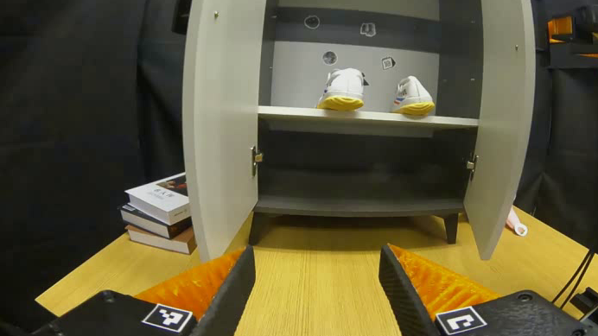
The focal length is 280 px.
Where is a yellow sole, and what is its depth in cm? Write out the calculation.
Pixel: (336, 103)
Edge pixels: (320, 103), (363, 103)
Size in the image = 363 - 320 = 43 px
Physical size ~ 7.3 cm
Distance = focal length * physical size / size in the image = 280 * 7.3 / 43 = 47.5 cm
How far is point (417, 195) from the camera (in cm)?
57.2
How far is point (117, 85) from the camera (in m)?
0.673
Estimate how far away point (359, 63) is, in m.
0.713
